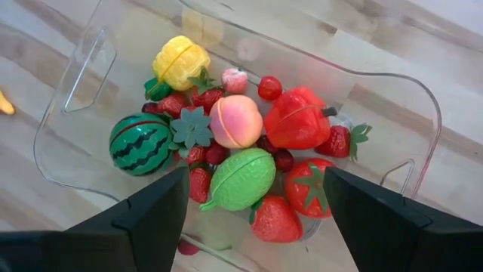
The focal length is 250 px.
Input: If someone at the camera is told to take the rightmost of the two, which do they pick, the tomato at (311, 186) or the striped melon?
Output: the tomato
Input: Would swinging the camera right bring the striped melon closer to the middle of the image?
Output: no
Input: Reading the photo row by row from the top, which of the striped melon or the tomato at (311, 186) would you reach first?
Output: the striped melon
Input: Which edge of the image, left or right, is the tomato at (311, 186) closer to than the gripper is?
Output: right
